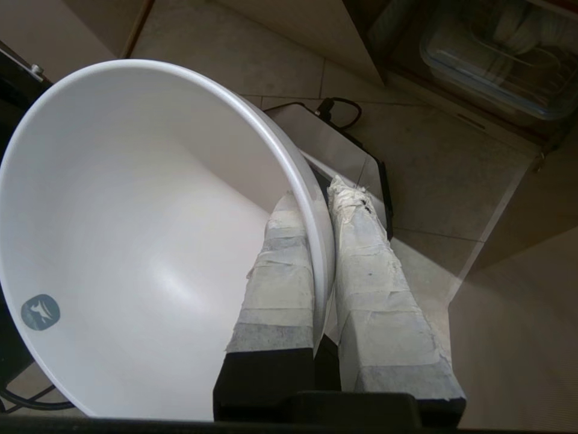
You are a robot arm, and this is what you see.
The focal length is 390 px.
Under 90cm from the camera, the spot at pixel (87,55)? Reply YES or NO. NO
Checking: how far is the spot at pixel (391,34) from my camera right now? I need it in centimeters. 85cm
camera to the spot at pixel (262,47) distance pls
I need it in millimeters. 1155mm
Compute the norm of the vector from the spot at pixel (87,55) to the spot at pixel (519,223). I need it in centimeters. 124cm
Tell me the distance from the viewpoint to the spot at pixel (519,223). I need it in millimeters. 706mm
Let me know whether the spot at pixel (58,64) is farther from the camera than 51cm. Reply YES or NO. YES
